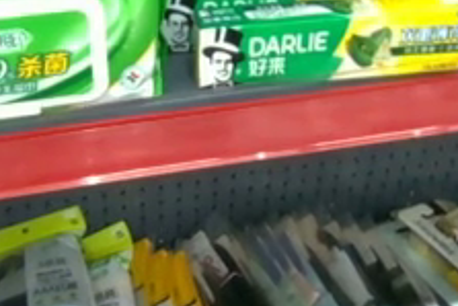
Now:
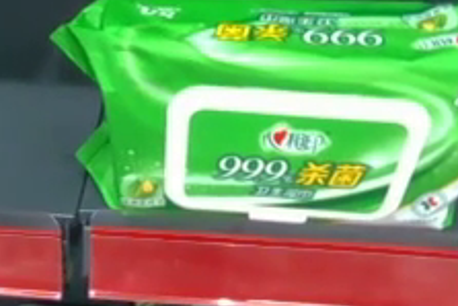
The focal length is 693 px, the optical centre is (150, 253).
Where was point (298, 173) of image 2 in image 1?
[17, 69]
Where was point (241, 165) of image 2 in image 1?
out of view
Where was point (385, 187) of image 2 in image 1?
[89, 68]
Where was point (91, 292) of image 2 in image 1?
out of view
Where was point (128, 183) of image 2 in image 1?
out of view
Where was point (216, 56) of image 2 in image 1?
out of view
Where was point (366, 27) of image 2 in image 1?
out of view
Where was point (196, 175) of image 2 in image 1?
out of view
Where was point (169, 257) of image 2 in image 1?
out of view
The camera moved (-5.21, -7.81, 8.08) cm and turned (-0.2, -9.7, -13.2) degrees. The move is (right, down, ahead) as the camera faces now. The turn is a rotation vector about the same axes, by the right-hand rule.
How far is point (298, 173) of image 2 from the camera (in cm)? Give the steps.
Match in image 1: (17, 69)
Lens distortion: small
Without the rotation = (17, 69) rotated by (0.2, 9.7, 13.2) degrees = (180, 57)
Shift in x = 180 - 298 = -118 px
Pixels from centre = 180 - 150 = 30 px
Depth = (focal length * move right - pixels from centre * move ahead) / shift = (693 * (-5.21) - 30 * 8.08) / (-118) = (-3610.53 - 242.4) / (-118) = -3852.93 / (-118) = 32.7 cm
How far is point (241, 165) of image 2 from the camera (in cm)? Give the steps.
Match in image 1: out of view, so can't triangulate
Depth ~ 32.5 cm
